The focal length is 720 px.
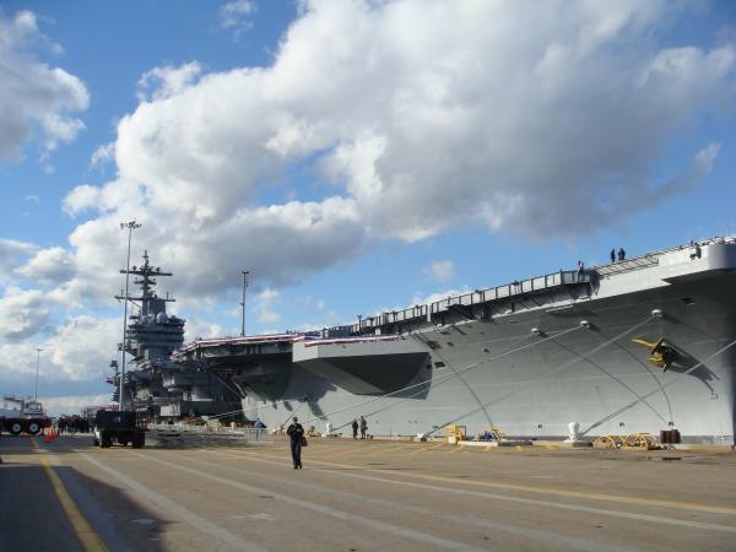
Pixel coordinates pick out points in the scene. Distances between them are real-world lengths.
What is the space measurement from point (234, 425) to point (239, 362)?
24.4 feet

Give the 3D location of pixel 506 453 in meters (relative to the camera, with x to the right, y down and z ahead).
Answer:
(4.16, 5.34, 21.73)

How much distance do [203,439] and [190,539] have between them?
29808 millimetres

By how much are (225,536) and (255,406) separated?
3890cm

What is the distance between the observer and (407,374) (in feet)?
103

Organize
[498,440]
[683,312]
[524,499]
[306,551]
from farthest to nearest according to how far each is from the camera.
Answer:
[498,440] → [683,312] → [524,499] → [306,551]

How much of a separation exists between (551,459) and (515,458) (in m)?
1.08

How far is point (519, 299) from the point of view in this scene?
988 inches

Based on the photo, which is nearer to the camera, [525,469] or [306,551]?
[306,551]

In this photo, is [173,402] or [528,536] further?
[173,402]

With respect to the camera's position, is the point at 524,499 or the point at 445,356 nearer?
the point at 524,499

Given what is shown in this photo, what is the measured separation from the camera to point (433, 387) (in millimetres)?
30250

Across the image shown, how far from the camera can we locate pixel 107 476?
1506 centimetres

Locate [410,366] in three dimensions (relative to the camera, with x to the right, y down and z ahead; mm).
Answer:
(1819, 3875, 30984)

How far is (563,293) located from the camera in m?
23.5

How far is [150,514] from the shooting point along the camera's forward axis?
912cm

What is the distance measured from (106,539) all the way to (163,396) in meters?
59.4

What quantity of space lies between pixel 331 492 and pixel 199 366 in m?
34.9

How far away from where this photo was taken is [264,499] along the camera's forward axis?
10570 mm

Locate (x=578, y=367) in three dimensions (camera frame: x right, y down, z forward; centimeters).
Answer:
(702, 305, 2406)

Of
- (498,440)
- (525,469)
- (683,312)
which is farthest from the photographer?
(498,440)

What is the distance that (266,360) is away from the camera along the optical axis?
40.3m

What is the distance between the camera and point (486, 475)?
14.6 m
